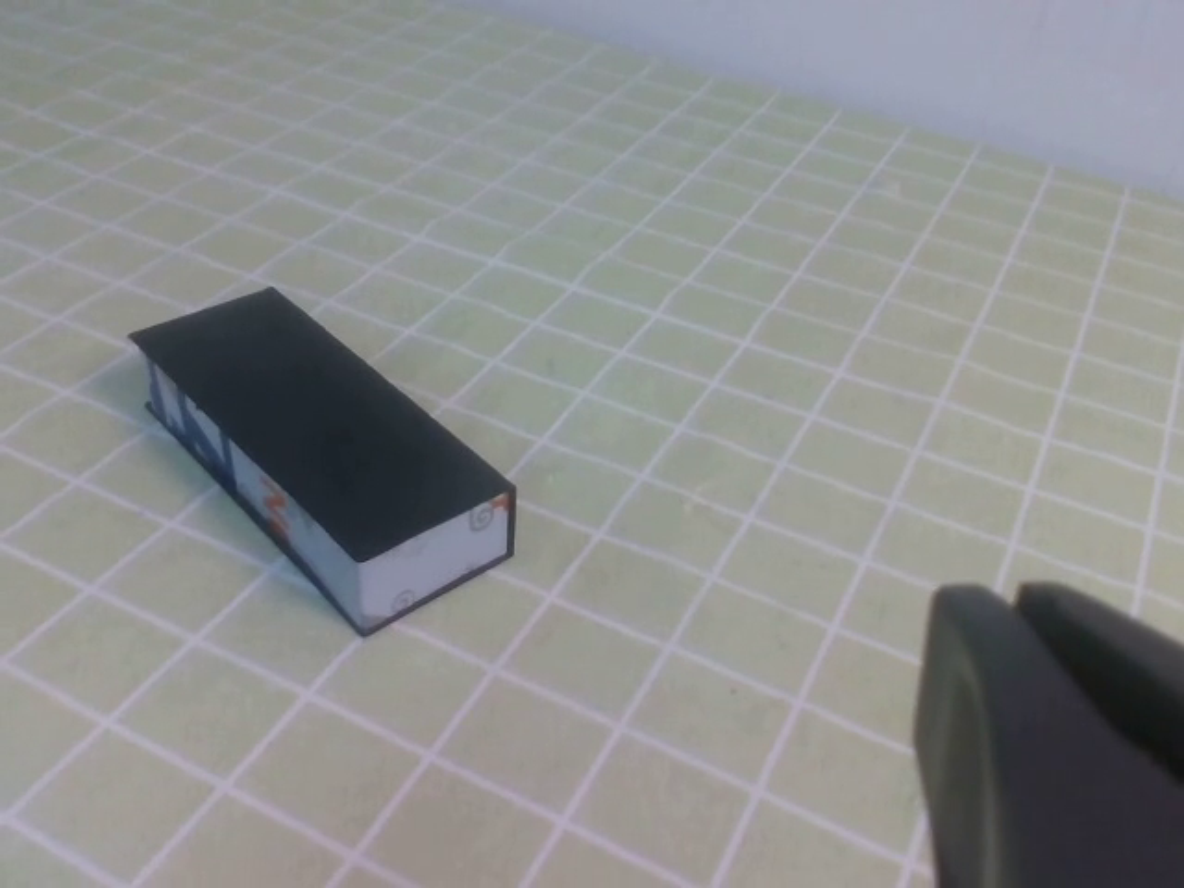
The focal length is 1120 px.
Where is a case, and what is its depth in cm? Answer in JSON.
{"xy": [326, 444], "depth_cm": 41.0}
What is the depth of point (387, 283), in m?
0.58
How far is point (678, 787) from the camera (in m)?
0.35
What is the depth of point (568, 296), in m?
0.58
